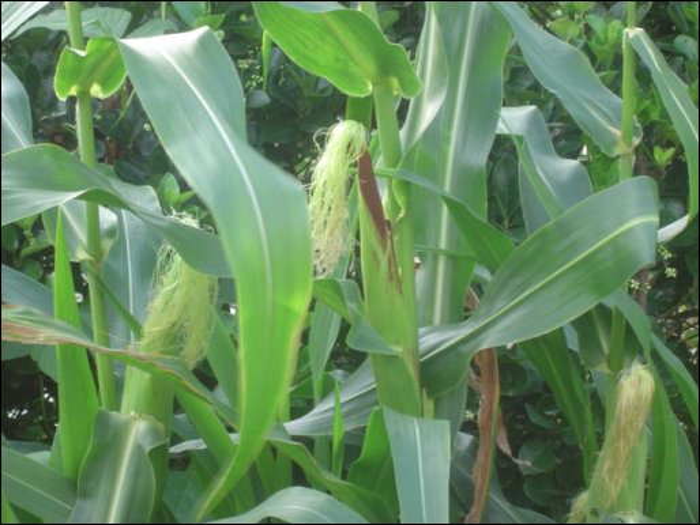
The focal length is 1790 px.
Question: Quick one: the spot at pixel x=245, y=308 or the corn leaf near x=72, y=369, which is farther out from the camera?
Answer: I think the corn leaf near x=72, y=369.

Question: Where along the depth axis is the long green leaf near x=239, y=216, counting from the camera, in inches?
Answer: Depth: 46.3 inches.

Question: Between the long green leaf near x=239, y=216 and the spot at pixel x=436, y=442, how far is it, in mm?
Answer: It's about 277 millimeters.

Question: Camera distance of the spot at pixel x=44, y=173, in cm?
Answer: Approximately 140.8 centimeters.

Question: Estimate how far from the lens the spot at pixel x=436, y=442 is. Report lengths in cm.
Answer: Estimated at 135.0 centimeters.

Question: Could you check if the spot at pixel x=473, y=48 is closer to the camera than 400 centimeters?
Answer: Yes

